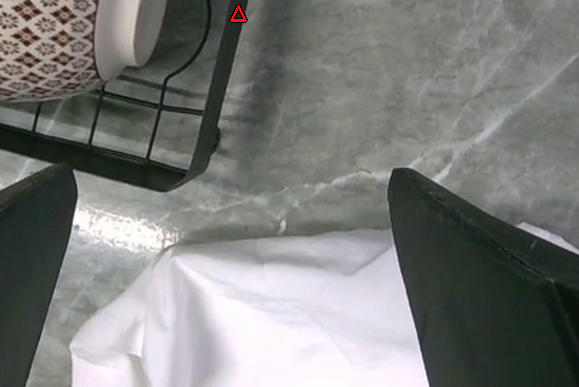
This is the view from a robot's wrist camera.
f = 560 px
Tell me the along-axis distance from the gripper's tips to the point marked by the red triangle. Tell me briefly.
Approx. 14.3 cm.

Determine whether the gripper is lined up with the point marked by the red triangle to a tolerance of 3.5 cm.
nope

